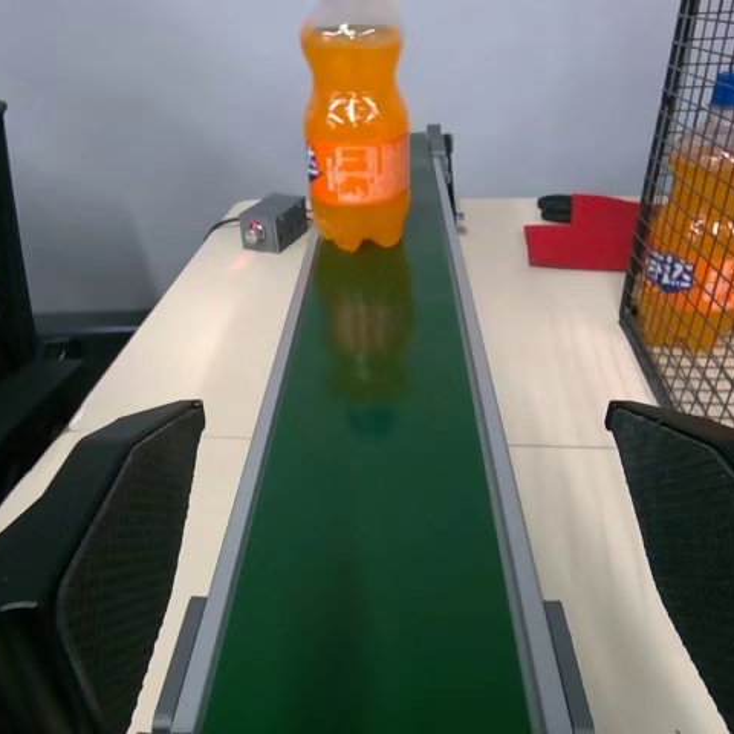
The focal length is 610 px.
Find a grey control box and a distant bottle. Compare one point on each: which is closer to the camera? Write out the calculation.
Grey control box: at (272, 224), depth ≈ 57.7 cm
Distant bottle: at (357, 136), depth ≈ 34.8 cm
Compare the depths: 34.8 < 57.7
Closer to the camera: distant bottle
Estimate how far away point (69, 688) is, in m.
0.06
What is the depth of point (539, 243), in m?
0.53
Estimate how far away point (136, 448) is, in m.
0.07
